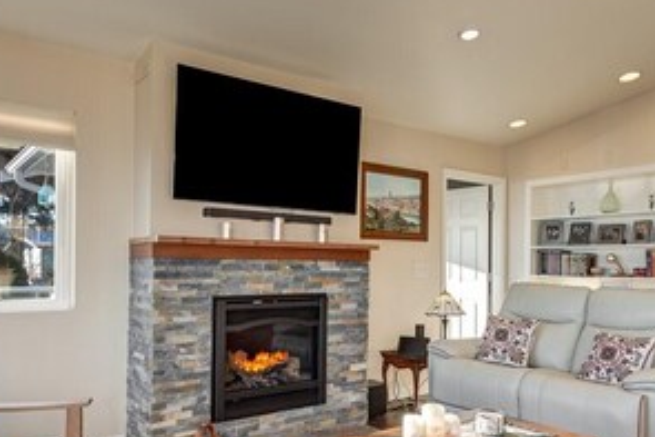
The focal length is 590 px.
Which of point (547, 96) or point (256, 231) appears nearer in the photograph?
point (256, 231)

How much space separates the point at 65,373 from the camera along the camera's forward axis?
11.9 feet

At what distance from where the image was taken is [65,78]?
376 centimetres

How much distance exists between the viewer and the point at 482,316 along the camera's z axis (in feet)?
19.8

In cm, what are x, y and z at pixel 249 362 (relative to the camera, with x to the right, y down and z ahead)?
(-53, 102, 402)

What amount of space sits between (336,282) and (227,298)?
913 millimetres

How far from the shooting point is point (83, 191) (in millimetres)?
3778

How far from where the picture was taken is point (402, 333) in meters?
5.32

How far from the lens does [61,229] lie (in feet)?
12.3

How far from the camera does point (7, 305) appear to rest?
3.54m

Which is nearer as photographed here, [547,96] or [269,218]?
[269,218]

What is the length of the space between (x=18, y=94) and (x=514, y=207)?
458cm

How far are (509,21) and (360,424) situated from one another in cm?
302

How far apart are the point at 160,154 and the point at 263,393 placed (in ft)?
5.68

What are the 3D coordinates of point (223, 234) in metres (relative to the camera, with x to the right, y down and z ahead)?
(-0.69, 0.12, 3.96)

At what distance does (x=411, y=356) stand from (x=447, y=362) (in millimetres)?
776

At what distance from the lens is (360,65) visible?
4199mm

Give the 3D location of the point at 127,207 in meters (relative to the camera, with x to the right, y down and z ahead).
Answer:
(-1.30, -0.05, 3.94)

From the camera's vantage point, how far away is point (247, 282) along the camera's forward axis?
400cm

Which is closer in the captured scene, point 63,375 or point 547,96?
point 63,375

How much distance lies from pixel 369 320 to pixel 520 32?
252 cm
